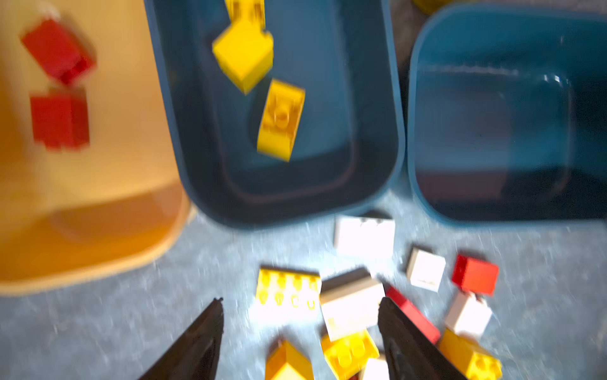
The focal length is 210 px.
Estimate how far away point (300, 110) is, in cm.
19.3
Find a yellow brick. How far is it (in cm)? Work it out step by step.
Pixel: (283, 108)
Opposite edges: (262, 116), (298, 125)
Apparent size = √((298 − 262)² + (125 − 116)²) = 37 px
Physical size ≈ 3.3 cm
Depth = focal length × physical size / apparent size = 210 × 3.3 / 37 = 18.7 cm
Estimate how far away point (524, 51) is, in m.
0.21
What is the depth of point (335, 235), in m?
0.23
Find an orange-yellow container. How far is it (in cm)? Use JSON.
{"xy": [95, 206], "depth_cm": 20.0}
